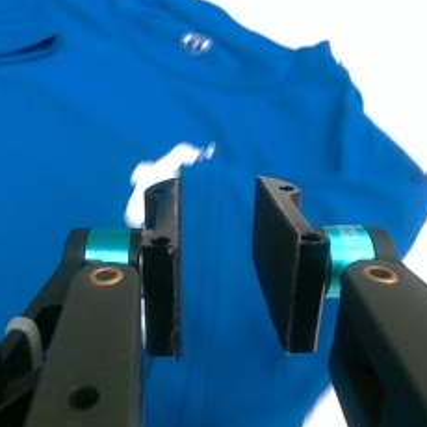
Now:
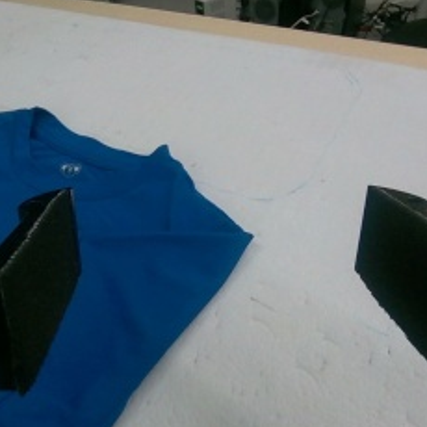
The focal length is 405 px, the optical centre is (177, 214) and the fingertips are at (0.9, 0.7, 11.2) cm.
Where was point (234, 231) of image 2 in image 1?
[422, 183]
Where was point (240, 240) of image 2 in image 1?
out of view
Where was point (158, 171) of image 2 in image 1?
[318, 77]
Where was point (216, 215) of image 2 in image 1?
[397, 156]
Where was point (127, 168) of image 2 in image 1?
[271, 60]
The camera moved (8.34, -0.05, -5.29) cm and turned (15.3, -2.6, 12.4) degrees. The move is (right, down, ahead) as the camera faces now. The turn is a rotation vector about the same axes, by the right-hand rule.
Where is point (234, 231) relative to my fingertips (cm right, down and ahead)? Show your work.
Same point in image 1: (422, 183)
Lens distortion: small
Without the rotation = (422, 183) rotated by (-15.3, 2.6, -12.4) degrees = (446, 236)
Shift in x = 446 − 234 = 212 px
Pixels from centre = 446 − 177 = 269 px
Depth = (focal length × move right − pixels from centre × move ahead) / shift = (405 × 8.34 − 269 × (-5.29)) / 212 = (3377.7 − (-1423.01)) / 212 = 4800.71 / 212 = 22.6 cm
Right of the camera = (x − centre x) × depth / focal length = (234 − 177) × 22.6 / 405 = 3.2 cm
Down from the camera = (y − centre y) × depth / focal length = (231 − 214) × 22.6 / 405 = 0.9 cm
From the fingertips = (right, down, depth) − fingertips = (3.2, 0.9, 22.6) − (0.9, 0.7, 11.2) = (2.3, 0.2, 11.4) cm
Between the fingers? no
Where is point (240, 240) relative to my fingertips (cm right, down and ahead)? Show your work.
Same point in image 1: out of view, so can't triangulate
Depth ≈ 22.1 cm
Right of the camera = (x − centre x) × depth / focal length = (240 − 177) × 22.1 / 405 = 3.4 cm
Down from the camera = (y − centre y) × depth / focal length = (240 − 214) × 22.1 / 405 = 1.4 cm
From the fingertips = (right, down, depth) − fingertips = (3.4, 1.4, 22.1) − (0.9, 0.7, 11.2) = (2.5, 0.7, 10.9) cm
Between the fingers? no
